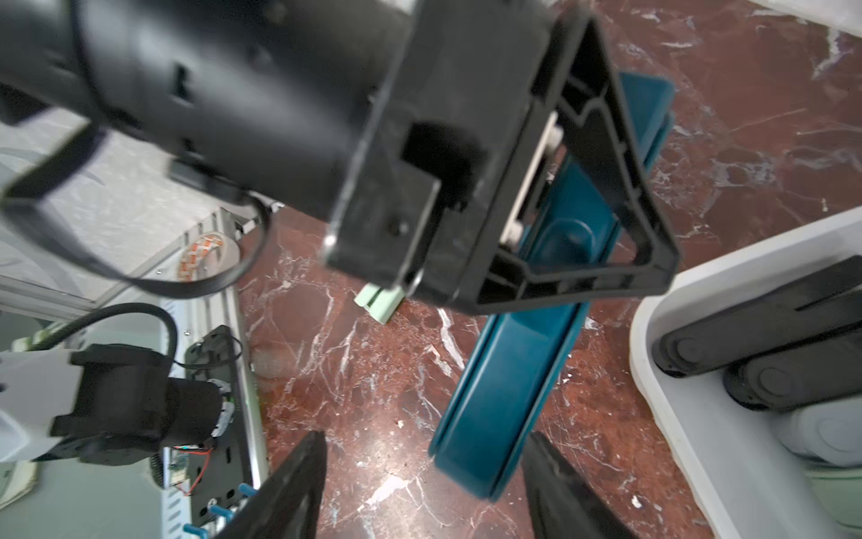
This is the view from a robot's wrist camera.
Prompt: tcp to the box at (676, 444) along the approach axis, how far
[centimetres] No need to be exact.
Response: 5 cm

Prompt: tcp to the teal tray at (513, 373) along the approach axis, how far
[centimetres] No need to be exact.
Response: 1 cm

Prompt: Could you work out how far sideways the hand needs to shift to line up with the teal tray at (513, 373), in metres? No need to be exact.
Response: 0.03 m to the right

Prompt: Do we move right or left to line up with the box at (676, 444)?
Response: right

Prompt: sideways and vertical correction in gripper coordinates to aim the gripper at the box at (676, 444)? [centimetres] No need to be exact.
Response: 14 cm to the right and 7 cm down

